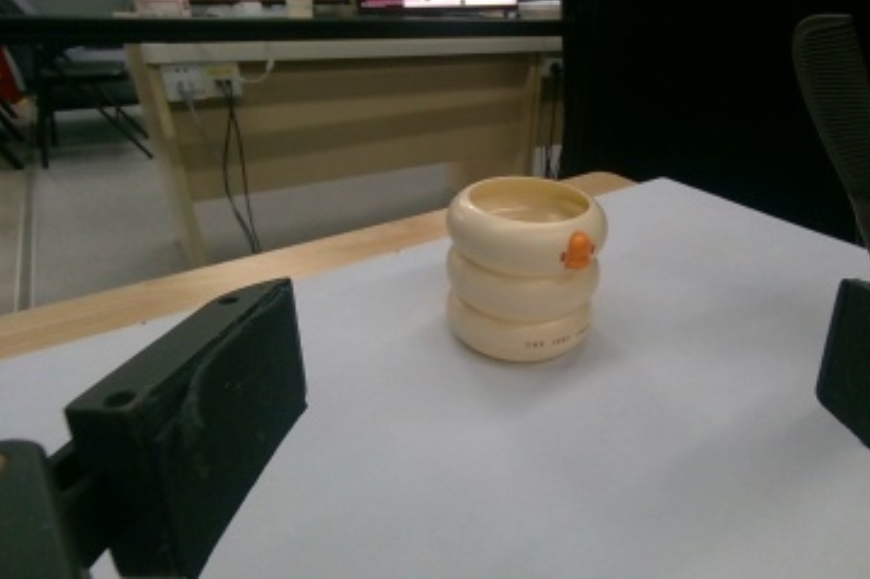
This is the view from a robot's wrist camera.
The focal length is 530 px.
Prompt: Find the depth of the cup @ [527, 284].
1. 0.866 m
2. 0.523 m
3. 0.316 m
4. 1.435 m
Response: 3

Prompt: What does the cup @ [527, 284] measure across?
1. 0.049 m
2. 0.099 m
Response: 2

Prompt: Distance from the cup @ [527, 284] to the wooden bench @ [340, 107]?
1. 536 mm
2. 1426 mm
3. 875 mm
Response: 2

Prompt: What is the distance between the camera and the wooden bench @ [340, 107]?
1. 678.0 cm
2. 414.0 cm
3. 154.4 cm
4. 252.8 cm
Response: 3

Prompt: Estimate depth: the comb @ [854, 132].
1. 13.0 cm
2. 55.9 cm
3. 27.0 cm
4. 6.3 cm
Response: 3

